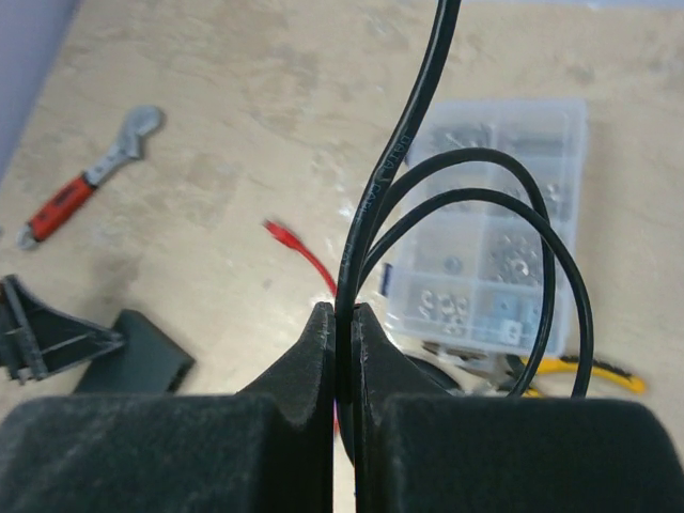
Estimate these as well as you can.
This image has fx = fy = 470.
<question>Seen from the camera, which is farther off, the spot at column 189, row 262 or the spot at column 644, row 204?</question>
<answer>The spot at column 189, row 262</answer>
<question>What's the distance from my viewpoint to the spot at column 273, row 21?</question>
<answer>0.544 meters</answer>
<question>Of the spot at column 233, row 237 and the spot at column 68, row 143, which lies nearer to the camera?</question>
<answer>The spot at column 233, row 237</answer>
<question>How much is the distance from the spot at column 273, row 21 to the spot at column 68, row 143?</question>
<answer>0.323 meters</answer>
